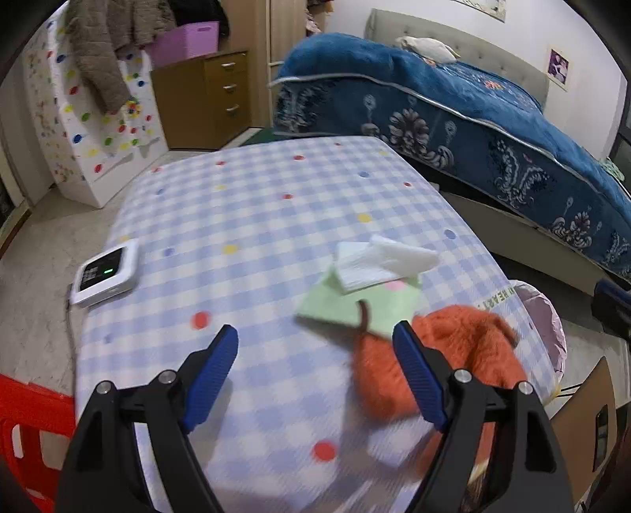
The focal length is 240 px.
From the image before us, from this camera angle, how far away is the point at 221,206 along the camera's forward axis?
254 millimetres

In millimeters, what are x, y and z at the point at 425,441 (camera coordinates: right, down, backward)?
(74, 117, -119)

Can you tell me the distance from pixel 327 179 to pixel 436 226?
14.4 centimetres

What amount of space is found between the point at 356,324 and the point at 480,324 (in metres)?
0.09

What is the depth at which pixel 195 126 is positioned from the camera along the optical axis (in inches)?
43.82

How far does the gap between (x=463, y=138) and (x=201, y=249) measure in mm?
539

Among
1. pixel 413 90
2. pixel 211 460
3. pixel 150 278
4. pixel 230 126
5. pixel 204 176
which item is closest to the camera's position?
pixel 211 460

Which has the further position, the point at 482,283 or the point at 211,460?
the point at 482,283

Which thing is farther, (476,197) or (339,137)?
(476,197)

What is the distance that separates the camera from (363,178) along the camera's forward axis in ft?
0.98

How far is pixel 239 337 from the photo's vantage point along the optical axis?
0.16 meters

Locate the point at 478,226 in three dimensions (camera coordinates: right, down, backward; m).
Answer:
(0.476, -0.117, -0.584)

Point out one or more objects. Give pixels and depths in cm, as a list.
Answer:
- pale green packet [352,305]: 16.0 cm
- white tissue [383,261]: 17.3 cm
- checked table [256,221]: 23.9 cm

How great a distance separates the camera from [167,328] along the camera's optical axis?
16.3 centimetres

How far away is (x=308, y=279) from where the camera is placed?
0.20 meters

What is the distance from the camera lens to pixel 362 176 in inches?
11.87

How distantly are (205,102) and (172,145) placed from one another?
1.473 ft

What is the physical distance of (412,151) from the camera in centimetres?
48.7
